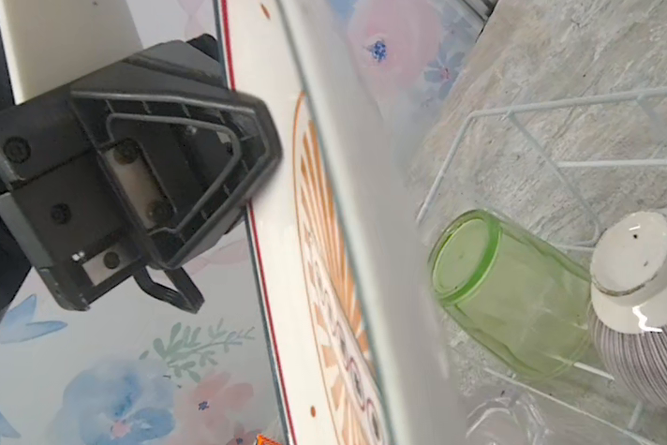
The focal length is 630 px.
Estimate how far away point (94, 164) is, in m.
0.216
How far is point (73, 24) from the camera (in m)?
0.216
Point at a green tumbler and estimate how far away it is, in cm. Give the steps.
Location: (510, 288)
Edge pixels: (442, 234), (589, 351)
Apparent size = sqrt((589 - 442)**2 + (351 - 234)**2) = 188 px
Physical size ~ 11.5 cm
Distance from the camera = focal length * physical size / apparent size = 630 * 11.5 / 188 = 38.5 cm
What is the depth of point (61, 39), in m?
0.214
